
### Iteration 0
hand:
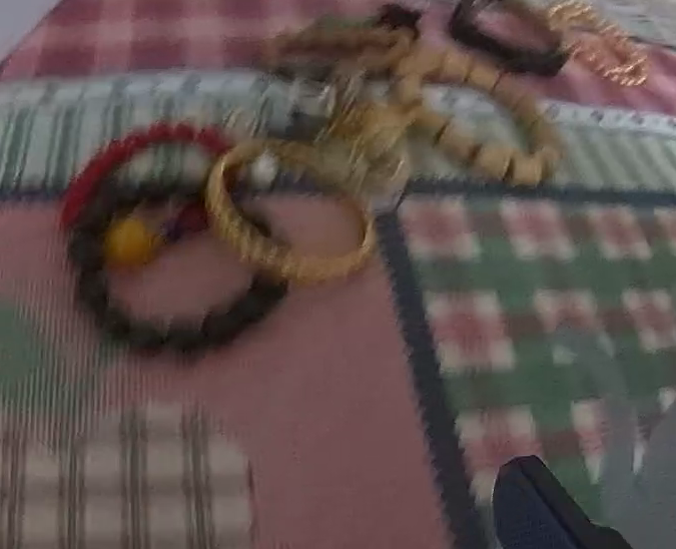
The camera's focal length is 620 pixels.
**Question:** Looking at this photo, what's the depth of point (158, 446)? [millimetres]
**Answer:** 177

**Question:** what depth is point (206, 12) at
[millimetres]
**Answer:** 311

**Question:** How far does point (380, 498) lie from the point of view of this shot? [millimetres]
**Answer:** 183


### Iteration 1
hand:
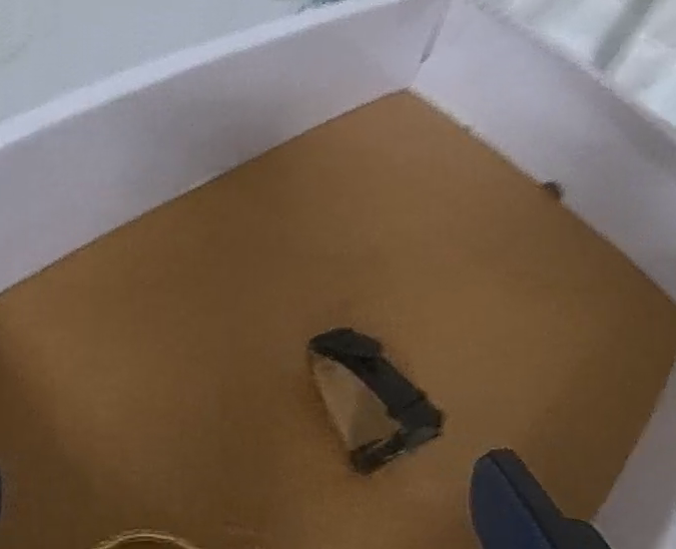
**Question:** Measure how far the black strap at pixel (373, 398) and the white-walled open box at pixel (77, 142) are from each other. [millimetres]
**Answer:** 175

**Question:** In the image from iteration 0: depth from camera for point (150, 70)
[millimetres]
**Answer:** 274


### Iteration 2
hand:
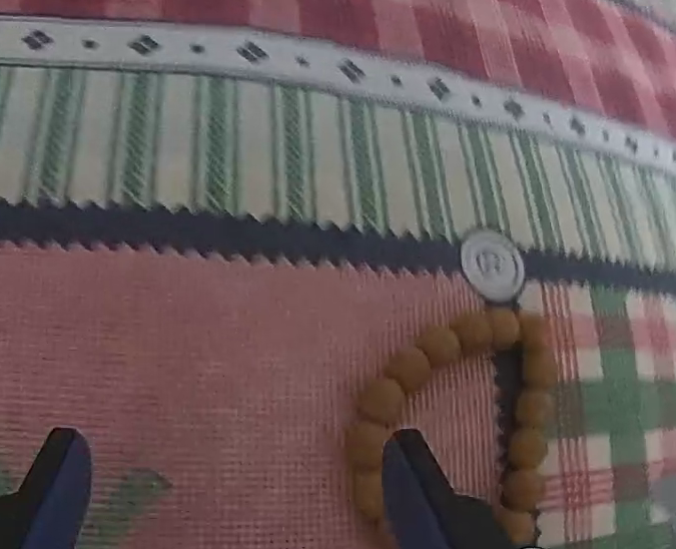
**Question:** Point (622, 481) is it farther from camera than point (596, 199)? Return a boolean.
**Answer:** False

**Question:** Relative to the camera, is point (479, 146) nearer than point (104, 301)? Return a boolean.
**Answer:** False


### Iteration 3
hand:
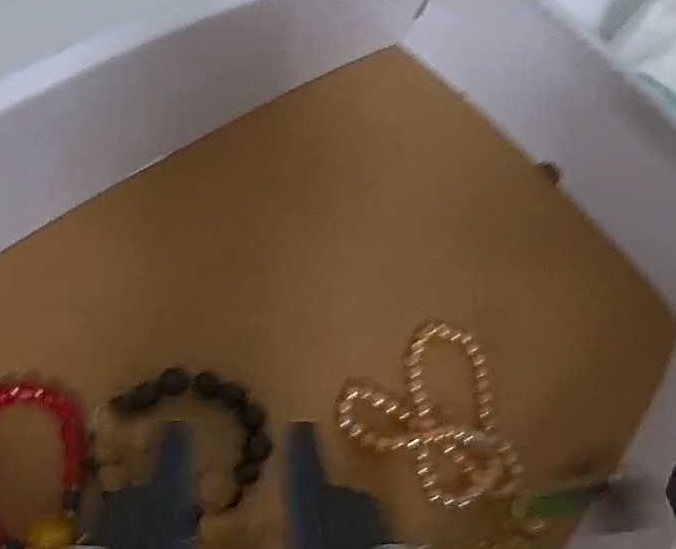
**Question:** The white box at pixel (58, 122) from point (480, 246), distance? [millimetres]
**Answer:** 241

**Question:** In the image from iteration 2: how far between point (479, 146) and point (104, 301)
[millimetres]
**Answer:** 131

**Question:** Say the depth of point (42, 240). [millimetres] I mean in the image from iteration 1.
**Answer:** 281

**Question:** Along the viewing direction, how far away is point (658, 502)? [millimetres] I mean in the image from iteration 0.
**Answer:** 203

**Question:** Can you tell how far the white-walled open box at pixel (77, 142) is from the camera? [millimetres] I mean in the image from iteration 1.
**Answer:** 254

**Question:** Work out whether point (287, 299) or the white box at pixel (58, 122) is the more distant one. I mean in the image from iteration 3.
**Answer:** point (287, 299)

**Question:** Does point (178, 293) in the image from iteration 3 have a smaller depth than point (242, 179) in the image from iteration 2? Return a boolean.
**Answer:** False

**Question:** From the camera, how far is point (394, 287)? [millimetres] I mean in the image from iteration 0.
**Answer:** 232

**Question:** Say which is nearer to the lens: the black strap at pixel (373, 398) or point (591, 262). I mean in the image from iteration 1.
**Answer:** black strap at pixel (373, 398)

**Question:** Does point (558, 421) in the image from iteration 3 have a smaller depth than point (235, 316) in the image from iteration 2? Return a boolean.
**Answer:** False

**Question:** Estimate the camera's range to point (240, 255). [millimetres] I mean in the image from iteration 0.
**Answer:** 224

